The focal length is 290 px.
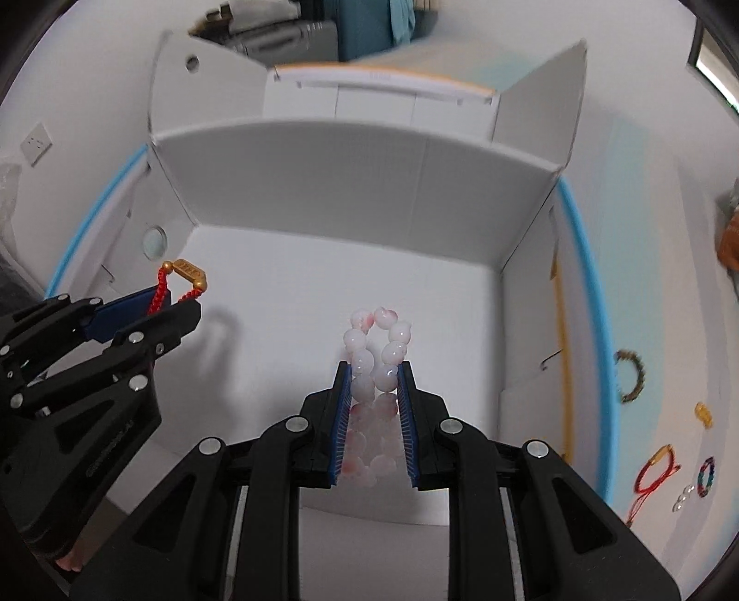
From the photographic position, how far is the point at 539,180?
6.23 inches

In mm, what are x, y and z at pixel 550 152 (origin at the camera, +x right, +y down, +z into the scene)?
(129, -112, 163)

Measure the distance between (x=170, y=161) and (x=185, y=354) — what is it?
0.175m

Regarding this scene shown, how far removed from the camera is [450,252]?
245 mm

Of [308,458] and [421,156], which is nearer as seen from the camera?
[308,458]

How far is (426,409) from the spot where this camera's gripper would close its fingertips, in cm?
4.5

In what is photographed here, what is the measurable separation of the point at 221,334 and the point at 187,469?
0.183 metres

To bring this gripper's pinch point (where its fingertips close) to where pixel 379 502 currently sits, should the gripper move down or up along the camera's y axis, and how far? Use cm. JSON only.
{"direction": "down", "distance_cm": 10.0}

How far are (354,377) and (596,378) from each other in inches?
4.24

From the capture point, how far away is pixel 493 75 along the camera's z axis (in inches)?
22.68

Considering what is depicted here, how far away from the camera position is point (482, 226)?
0.687ft

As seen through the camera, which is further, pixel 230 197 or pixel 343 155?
pixel 230 197

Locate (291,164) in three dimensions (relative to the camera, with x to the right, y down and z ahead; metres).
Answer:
(-0.064, -0.102, 0.189)

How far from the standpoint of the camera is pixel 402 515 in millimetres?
156

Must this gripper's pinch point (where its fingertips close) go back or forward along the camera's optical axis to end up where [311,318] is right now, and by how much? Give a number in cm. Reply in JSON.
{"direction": "forward", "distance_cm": 9.3}

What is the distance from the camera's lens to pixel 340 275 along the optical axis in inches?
9.48

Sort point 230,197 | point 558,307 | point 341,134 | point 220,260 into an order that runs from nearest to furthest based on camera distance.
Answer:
point 558,307 → point 341,134 → point 230,197 → point 220,260

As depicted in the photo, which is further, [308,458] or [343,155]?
[343,155]

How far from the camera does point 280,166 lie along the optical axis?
190 millimetres

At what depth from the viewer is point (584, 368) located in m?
0.106

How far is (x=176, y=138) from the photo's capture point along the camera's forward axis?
0.164m

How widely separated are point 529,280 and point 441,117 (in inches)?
10.87

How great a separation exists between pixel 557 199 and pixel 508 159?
41 mm

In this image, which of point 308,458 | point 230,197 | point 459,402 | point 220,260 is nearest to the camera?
point 308,458

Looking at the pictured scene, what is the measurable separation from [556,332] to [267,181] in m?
0.233

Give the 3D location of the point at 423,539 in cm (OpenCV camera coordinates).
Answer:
(3.2, 16.8, 14.8)

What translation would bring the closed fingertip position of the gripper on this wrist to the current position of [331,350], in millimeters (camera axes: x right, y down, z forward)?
(-36, 0, 82)
